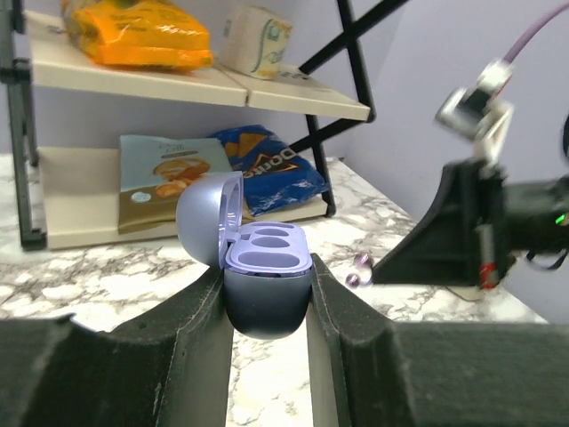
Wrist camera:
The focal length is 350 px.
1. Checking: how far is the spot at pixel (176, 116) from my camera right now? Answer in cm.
70.3 centimeters.
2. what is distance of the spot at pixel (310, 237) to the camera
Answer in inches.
25.2 inches.
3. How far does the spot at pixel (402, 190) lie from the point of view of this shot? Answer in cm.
91.3 centimeters.
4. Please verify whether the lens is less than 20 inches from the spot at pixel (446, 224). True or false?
True.
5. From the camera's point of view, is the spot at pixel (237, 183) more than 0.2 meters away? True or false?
False.
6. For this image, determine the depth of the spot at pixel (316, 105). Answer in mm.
526 millimeters.
